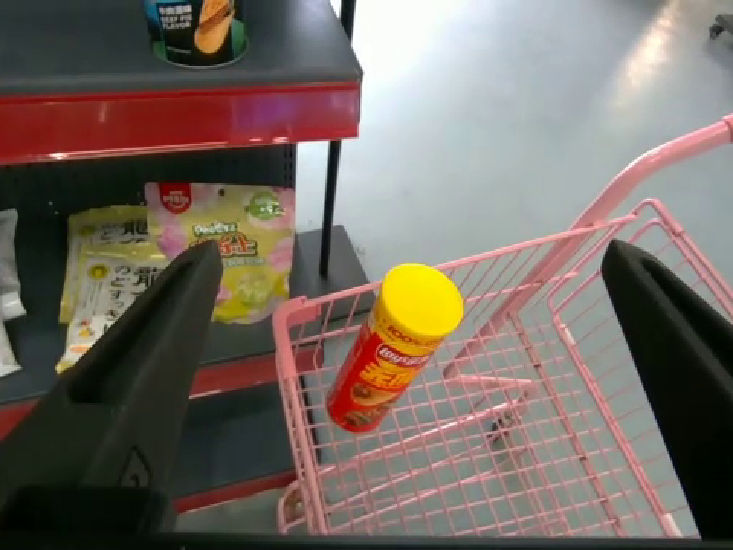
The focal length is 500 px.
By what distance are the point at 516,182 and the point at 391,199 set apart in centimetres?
46.7

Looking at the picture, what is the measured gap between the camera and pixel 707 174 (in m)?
1.90

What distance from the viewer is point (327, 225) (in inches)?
45.64

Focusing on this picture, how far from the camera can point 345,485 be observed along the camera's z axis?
98.8 cm

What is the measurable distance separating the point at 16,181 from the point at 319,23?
556 mm

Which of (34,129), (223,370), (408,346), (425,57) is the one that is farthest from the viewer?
(425,57)

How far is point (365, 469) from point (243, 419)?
0.27 metres

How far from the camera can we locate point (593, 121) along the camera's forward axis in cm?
203.5

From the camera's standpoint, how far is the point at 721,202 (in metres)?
1.83

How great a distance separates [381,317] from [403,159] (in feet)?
4.67

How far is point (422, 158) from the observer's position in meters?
1.76

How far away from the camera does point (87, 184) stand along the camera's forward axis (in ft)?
2.39

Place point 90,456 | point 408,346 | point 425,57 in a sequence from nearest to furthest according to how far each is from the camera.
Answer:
point 90,456 → point 408,346 → point 425,57

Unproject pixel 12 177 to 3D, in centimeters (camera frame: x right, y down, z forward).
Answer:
(-48.8, -13.4, 69.3)

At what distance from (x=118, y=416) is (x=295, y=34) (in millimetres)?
351

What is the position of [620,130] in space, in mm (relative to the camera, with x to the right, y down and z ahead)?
(1033, -585, 2027)

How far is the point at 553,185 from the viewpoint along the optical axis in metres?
1.76

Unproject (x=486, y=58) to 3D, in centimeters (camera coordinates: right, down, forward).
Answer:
(52.2, -94.0, 218.1)

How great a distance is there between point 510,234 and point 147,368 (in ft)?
5.24

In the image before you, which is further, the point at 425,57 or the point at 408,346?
the point at 425,57

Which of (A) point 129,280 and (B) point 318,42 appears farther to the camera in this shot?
(A) point 129,280

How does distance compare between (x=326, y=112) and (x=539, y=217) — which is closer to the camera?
(x=326, y=112)

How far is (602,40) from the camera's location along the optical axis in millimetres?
2503
